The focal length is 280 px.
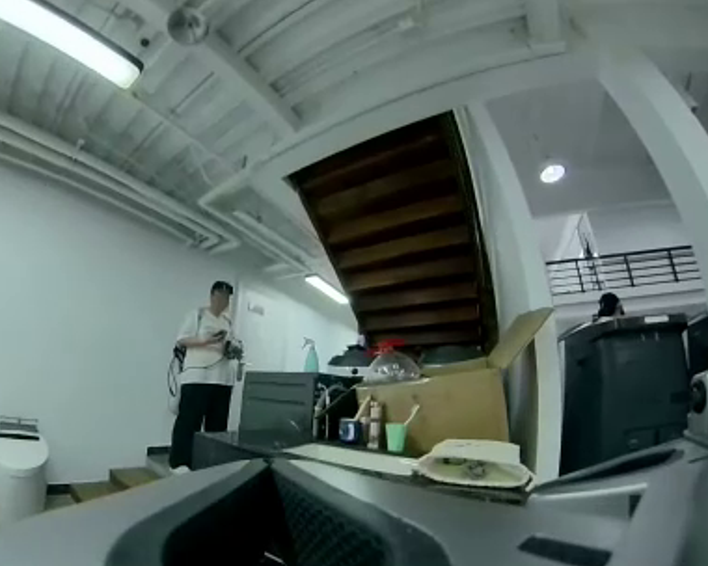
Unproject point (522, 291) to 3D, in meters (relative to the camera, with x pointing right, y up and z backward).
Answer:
(0.791, -0.022, -1.313)

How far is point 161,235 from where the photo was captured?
7.721 feet

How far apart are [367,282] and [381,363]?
5.169ft

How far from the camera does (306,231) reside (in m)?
3.00

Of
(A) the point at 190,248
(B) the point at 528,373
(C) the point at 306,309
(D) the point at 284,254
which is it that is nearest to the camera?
(B) the point at 528,373

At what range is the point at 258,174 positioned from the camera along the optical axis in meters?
2.05

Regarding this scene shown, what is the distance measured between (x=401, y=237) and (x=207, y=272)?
2.05 meters

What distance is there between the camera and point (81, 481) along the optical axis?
3.697 ft

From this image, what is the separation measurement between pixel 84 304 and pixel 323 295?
3960 millimetres

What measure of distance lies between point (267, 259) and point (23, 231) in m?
2.87

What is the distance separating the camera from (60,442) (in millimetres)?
1092

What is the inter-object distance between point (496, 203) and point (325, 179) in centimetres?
124.8

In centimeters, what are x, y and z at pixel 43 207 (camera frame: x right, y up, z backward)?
(-228.9, 71.3, -132.1)

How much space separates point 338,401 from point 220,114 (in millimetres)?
2046

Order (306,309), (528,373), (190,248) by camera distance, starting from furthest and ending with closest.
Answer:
1. (306,309)
2. (190,248)
3. (528,373)

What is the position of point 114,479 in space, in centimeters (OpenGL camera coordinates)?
(-176.9, -152.9, -131.8)

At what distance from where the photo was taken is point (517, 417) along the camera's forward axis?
4.687 feet

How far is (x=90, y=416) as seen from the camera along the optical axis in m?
1.37

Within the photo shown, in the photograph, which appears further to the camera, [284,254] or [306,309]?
[306,309]

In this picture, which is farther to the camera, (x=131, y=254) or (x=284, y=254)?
(x=284, y=254)

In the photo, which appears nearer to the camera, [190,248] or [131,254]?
[131,254]

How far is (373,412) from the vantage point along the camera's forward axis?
3.290 ft

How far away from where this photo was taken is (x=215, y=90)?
5.177 feet
